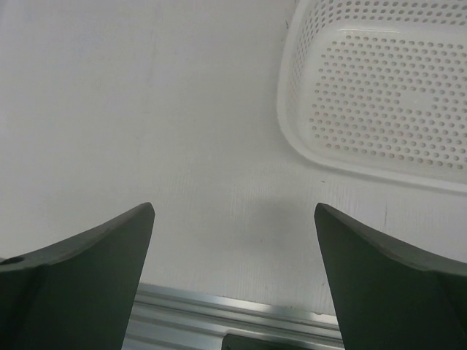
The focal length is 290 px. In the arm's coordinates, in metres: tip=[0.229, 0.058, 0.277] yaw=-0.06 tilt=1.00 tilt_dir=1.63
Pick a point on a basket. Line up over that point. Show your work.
Basket: at (372, 100)
Going straight down, the gripper lands at: (266, 210)
Error right in the image ≈ 0.152 m
Error up in the image ≈ 0.154 m
Image right, in the arm's axes = (cos(yaw), sin(yaw)) = (cos(-0.06), sin(-0.06)) = (0.998, -0.060)
Image up, in the arm's axes = (-sin(yaw), cos(yaw)) = (0.060, 0.998)
Move = error right × image right + error up × image up = 0.152 × (0.998, -0.060) + 0.154 × (0.060, 0.998) = (0.161, 0.145) m
Target = tip + move = (0.229, 0.058) + (0.161, 0.145) = (0.390, 0.203) m
Length of the move = √(0.161² + 0.145²) = 0.217 m
Lined up before the move (within 0.02 m)? 0.217 ≥ 0.02, so no
